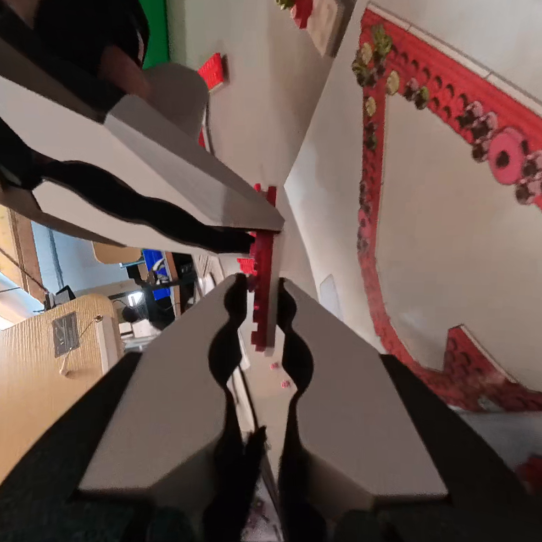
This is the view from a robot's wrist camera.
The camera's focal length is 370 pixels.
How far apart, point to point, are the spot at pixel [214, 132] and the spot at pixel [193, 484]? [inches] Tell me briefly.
12.4 in
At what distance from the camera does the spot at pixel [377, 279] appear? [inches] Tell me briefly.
Its depth is about 5.4 in.
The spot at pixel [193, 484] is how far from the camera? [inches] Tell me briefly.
2.4 in.
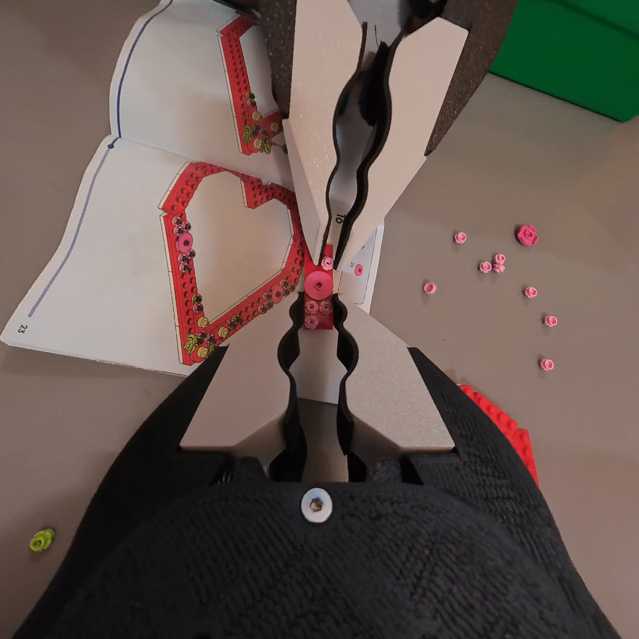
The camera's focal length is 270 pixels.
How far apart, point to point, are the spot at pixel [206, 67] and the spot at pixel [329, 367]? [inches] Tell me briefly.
7.6 in
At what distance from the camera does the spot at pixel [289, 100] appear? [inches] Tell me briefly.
Its depth is about 4.1 in.
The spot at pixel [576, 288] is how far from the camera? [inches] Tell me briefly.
7.9 in.
